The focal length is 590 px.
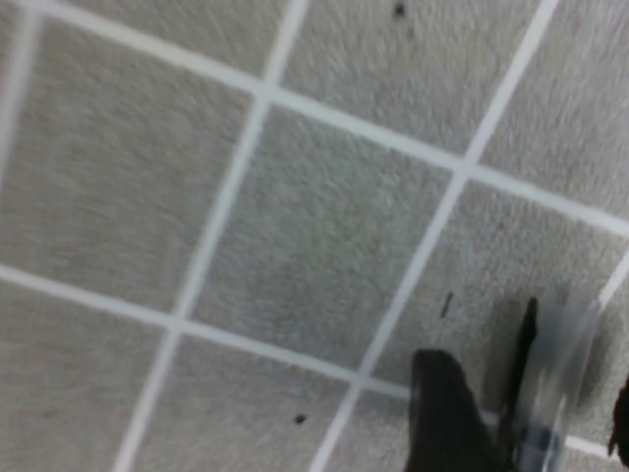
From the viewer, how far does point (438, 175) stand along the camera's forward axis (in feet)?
0.316

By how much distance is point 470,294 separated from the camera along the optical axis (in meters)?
0.103

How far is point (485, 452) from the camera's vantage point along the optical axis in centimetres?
7.5

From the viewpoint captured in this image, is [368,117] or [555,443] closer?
[368,117]

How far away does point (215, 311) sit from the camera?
0.329 feet

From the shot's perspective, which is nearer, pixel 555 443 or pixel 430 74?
pixel 430 74

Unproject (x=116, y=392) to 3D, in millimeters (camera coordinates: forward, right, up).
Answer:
(104, -34, -26)

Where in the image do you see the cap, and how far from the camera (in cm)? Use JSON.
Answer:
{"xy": [536, 378], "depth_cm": 11.1}

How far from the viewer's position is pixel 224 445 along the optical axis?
10.9 centimetres

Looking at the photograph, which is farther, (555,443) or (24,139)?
(555,443)

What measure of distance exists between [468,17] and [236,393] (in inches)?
2.86

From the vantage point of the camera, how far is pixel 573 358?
0.111 meters

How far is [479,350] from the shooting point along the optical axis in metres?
0.108

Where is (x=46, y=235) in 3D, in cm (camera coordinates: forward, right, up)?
(9.4, -4.2, 0.1)

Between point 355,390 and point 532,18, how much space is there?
6.8 centimetres

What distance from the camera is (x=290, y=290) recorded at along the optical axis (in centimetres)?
10.0

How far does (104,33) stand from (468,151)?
0.190 feet
